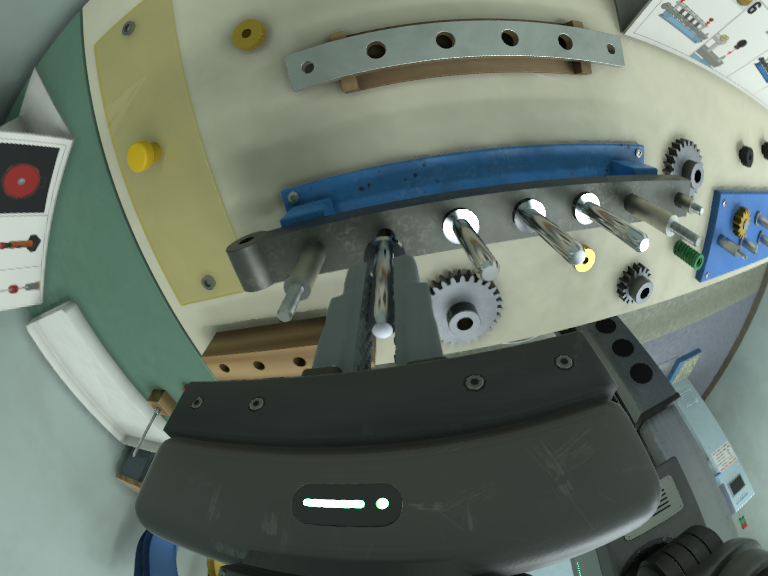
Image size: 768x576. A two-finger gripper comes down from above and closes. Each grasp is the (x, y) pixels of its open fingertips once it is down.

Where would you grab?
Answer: [[622, 308], [645, 257]]

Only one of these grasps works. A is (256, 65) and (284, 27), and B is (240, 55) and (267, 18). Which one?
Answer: B

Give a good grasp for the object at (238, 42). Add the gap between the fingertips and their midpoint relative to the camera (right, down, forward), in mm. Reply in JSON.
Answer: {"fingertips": [[237, 60], [271, 13]], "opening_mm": 49, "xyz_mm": [-107, -206, 165]}

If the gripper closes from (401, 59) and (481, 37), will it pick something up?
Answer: No

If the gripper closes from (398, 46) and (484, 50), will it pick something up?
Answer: No

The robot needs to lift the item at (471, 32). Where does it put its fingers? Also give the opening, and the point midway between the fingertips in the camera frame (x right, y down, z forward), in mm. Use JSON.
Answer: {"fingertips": [[464, 16], [477, 74]], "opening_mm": 53, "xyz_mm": [68, -189, 169]}

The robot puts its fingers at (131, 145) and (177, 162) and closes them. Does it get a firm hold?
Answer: Yes

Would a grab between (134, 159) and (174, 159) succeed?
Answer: Yes

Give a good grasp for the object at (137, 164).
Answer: [[146, 121], [164, 181]]

